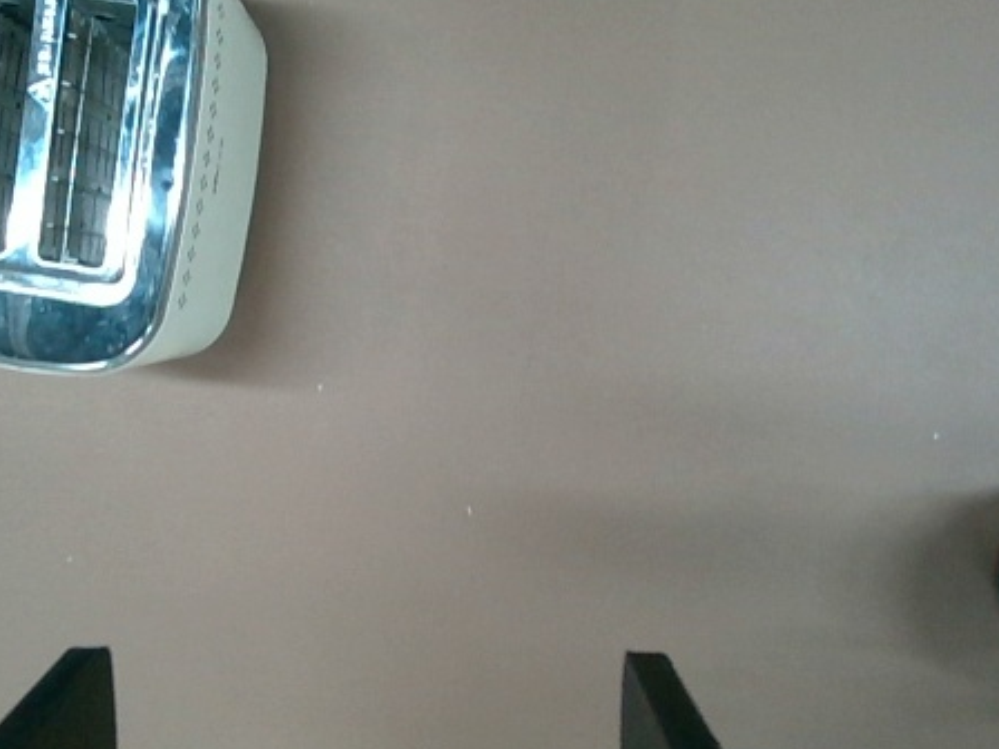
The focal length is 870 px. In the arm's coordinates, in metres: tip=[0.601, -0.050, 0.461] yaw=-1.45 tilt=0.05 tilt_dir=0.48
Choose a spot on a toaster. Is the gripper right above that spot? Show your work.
Toaster: at (85, 56)
Going straight down, the gripper lands at: (421, 438)
Offset right in the picture: about -0.177 m
Offset up in the picture: about 0.231 m
Picture right, in the arm's axes = (cos(yaw), sin(yaw)) = (cos(-1.45), sin(-1.45)) = (0.121, -0.993)
Picture up, in the arm's axes = (-sin(yaw), cos(yaw)) = (0.993, 0.121)
Move = offset right * picture right + offset up * picture up = -0.177 * (0.121, -0.993) + 0.231 * (0.993, 0.121) = (0.208, 0.204) m
New position = tip + move = (0.601, -0.050) + (0.208, 0.204) = (0.809, 0.154) m
Length of the move = sqrt(0.208^2 + 0.204^2) = 0.291 m
Lined up (within 0.02 m)? 0.291 >= 0.02, so no
